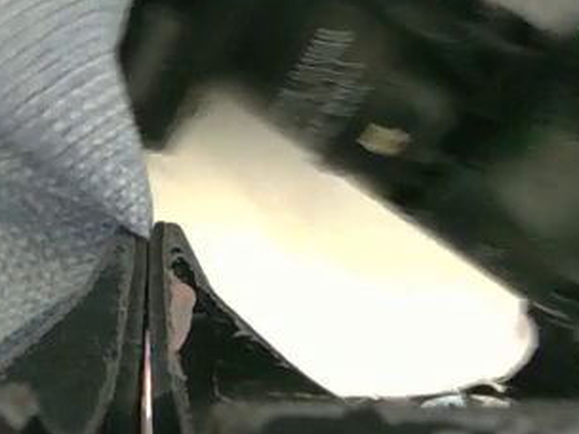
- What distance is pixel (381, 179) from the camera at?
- 19.3 cm
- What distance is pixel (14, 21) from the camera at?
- 13.8 cm
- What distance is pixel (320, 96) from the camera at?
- 18.7 cm
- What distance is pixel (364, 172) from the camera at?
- 19.3 cm
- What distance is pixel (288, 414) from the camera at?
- 3.5 cm
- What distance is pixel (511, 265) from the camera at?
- 19.2 cm
